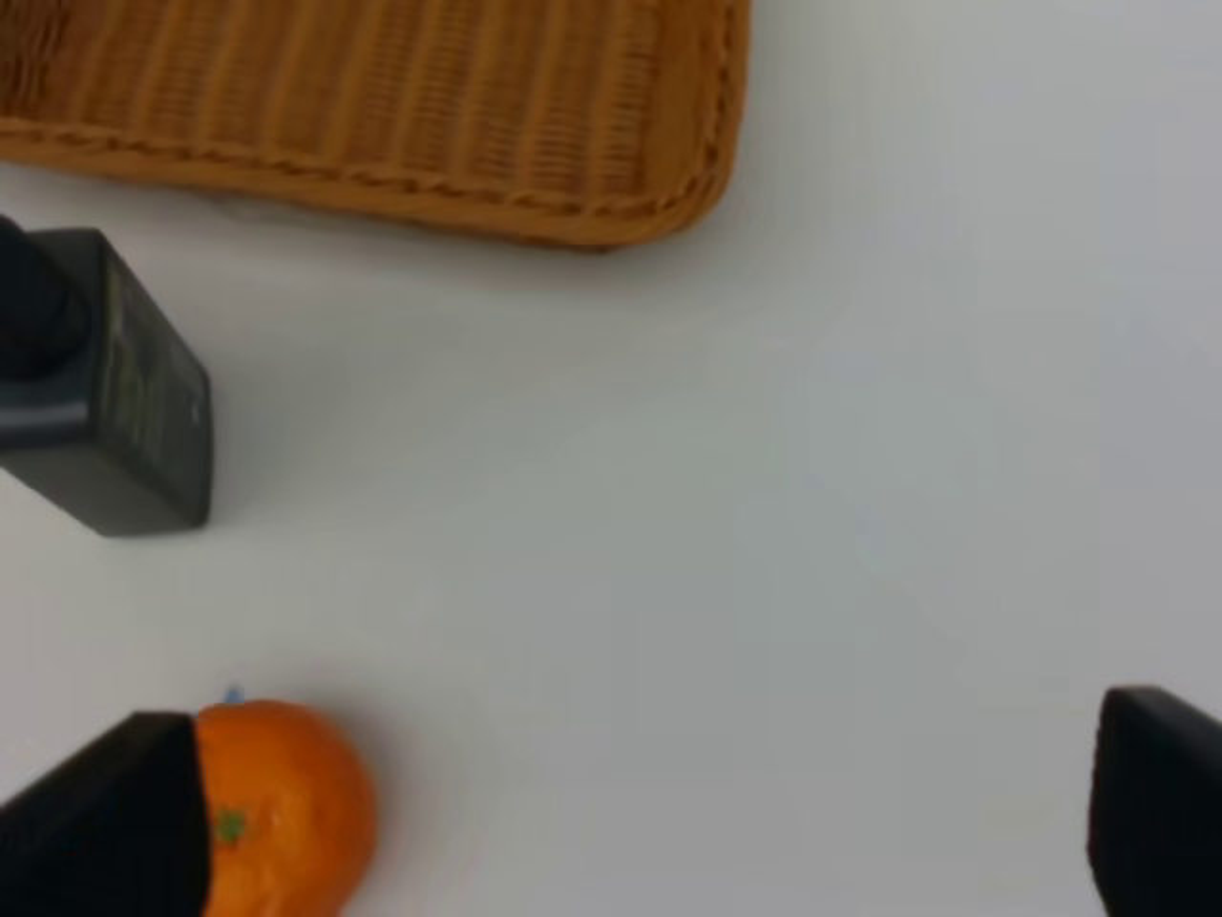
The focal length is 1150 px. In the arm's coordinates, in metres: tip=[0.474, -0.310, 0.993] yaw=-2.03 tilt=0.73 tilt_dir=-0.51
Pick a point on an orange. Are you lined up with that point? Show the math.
Orange: at (289, 812)
Where the gripper would land if lowered straight down: (590, 837)
Offset right in the image ≈ -0.084 m
Offset up in the image ≈ 0.006 m
Image right, in the arm's axes = (cos(yaw), sin(yaw)) = (cos(-2.03), sin(-2.03)) = (-0.443, -0.896)
Image up, in the arm's axes = (-sin(yaw), cos(yaw)) = (0.896, -0.443)
Move = offset right × image right + offset up × image up = -0.084 × (-0.443, -0.896) + 0.006 × (0.896, -0.443) = (0.043, 0.073) m
Target = tip + move = (0.474, -0.310) + (0.043, 0.073) = (0.517, -0.237) m
Distance to move = √(0.043² + 0.073²) = 0.085 m
Lined up (within 0.02 m)? 0.085 ≥ 0.02, so no
